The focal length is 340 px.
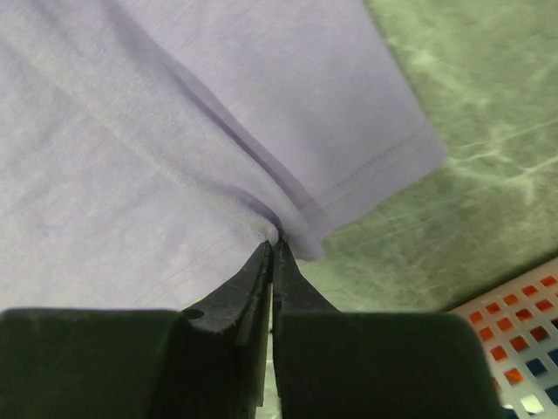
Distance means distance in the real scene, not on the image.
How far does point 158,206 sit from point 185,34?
7.8 cm

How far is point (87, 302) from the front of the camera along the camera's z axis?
7.61 inches

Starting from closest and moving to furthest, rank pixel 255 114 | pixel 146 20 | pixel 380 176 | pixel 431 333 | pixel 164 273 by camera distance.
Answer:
pixel 431 333 → pixel 146 20 → pixel 255 114 → pixel 380 176 → pixel 164 273

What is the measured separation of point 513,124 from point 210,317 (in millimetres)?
157

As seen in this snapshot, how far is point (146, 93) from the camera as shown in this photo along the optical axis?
134 millimetres

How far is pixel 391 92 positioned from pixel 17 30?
14.0 centimetres

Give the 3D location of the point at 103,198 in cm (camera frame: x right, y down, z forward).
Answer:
(-8.5, -0.4, 15.9)

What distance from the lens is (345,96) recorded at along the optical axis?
0.141 meters

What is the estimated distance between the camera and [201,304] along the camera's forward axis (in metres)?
0.084

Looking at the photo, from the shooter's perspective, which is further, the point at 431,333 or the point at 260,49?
the point at 260,49

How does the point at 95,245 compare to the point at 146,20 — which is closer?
the point at 146,20

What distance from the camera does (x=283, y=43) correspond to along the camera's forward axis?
0.128 metres

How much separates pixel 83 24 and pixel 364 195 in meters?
0.134

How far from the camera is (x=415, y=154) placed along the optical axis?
0.519ft

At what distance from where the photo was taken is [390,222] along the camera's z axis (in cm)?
18.0

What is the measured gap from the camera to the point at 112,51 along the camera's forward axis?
12.5 centimetres

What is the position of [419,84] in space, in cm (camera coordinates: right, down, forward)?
(5.5, -5.1, 14.1)

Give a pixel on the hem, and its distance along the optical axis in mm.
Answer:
(288, 229), 171 mm
